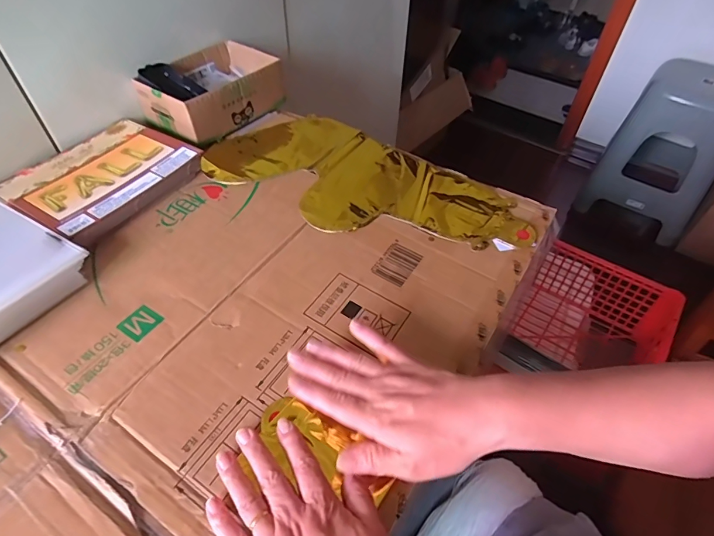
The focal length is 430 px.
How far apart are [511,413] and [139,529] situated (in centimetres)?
28.3

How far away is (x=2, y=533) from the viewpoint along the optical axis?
305 millimetres

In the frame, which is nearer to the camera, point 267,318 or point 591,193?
point 267,318

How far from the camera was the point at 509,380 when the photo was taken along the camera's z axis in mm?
325

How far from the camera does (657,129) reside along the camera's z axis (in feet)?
5.399

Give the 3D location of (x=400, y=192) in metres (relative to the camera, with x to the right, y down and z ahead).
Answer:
(0.056, -0.098, 0.559)

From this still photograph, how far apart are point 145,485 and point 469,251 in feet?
1.280

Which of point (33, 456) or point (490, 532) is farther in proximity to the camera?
point (490, 532)

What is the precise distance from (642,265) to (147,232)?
2.212 m

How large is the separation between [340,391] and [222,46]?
64.1 centimetres

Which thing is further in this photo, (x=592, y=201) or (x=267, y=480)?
(x=592, y=201)

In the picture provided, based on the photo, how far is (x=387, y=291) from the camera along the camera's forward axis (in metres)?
0.459

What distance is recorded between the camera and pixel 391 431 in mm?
315

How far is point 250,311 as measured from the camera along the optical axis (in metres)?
0.434

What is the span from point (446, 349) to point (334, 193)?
249 mm

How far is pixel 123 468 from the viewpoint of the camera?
13.26 inches

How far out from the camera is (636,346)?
897 mm

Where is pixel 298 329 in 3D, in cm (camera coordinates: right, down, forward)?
(-5.8, 6.1, 42.3)

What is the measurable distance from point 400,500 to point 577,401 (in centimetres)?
15.4

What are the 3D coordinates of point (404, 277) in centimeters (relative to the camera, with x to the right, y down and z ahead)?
(5.3, 1.1, 47.3)

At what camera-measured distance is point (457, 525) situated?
476mm

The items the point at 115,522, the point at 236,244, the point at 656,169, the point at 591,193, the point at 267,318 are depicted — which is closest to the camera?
the point at 115,522

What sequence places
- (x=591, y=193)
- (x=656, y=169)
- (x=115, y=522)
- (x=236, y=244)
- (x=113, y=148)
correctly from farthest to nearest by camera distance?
(x=656, y=169), (x=591, y=193), (x=113, y=148), (x=236, y=244), (x=115, y=522)
